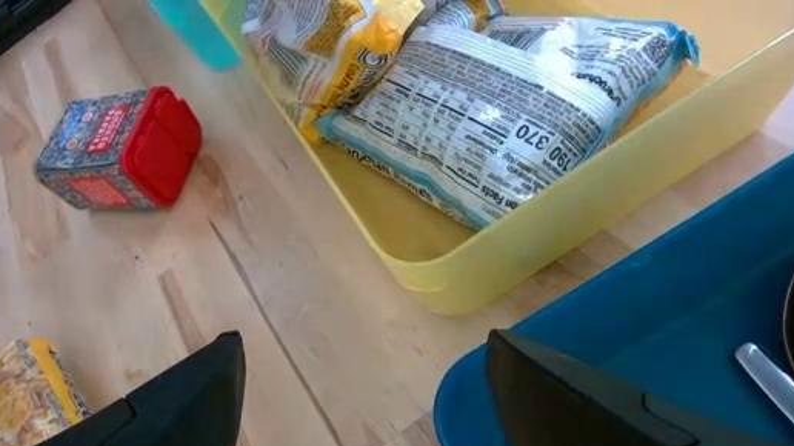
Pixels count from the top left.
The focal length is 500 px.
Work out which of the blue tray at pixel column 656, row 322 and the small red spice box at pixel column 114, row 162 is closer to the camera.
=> The blue tray
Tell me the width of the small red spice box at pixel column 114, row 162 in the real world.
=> 0.096 m
